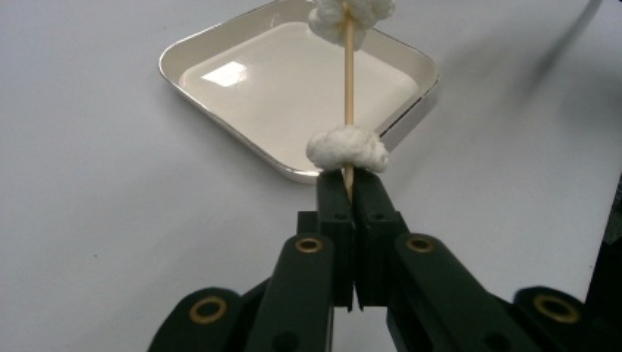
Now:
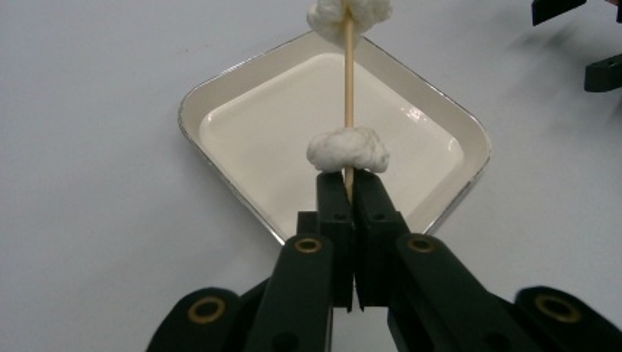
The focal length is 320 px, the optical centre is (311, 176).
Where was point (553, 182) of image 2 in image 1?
[501, 105]
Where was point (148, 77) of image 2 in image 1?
[135, 47]
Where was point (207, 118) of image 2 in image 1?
[188, 73]
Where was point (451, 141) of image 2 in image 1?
[407, 80]
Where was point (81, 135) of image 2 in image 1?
[77, 91]
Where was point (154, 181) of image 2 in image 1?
[144, 120]
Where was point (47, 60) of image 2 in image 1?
[44, 40]
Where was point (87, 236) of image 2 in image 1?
[85, 163]
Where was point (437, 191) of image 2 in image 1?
[396, 115]
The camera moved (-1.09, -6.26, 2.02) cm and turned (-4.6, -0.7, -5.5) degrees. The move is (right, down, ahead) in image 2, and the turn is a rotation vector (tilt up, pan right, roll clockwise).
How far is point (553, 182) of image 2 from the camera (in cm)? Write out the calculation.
Match in image 1: (501, 105)
Lens distortion: small
With the camera's turn undone = (501, 105) rotated by (4.6, 0.7, 5.5) degrees = (517, 96)
Shift in y = 96 - 182 = -86 px
Pixels from centre = 96 - 176 = -80 px
Depth = (focal length · move down - pixels from centre · move ahead) / shift = (320 · (-6.26) - (-80) · 2.02) / (-86) = (-2003.2 - (-161.6)) / (-86) = -1841.6 / (-86) = 21.4 cm
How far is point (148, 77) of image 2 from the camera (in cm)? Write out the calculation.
Match in image 1: (135, 47)
Lens distortion: small
With the camera's turn undone = (135, 47) rotated by (4.6, 0.7, 5.5) degrees = (148, 0)
Shift in y = 0 - 77 = -77 px
Pixels from centre = 0 - 176 = -176 px
Depth = (focal length · move down - pixels from centre · move ahead) / shift = (320 · (-6.26) - (-176) · 2.02) / (-77) = (-2003.2 - (-355.52)) / (-77) = -1647.68 / (-77) = 21.4 cm
